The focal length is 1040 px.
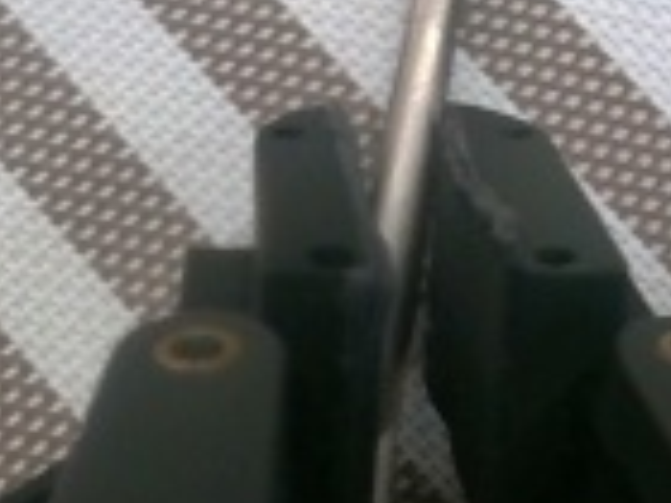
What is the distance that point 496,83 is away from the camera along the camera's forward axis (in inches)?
4.37

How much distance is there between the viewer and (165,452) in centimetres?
6.3

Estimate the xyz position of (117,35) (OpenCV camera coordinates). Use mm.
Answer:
(-23, -23, 111)

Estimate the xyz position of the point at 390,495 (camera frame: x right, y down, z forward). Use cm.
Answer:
(0.6, 2.5, 10.4)

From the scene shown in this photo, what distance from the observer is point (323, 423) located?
8.0cm

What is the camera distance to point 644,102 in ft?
0.367

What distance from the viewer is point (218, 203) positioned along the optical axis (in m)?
0.108

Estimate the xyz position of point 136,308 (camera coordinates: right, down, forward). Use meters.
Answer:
(-0.020, 0.006, 0.106)

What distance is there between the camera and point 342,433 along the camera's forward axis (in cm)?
8.0

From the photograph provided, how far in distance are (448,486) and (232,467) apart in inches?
1.85

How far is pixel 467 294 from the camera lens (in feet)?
0.279

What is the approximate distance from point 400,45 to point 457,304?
0.116ft

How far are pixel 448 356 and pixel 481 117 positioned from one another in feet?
0.076

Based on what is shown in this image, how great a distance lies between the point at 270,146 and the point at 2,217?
0.033 m

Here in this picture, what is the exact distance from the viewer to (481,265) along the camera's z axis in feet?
0.268

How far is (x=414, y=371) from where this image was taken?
0.324 ft
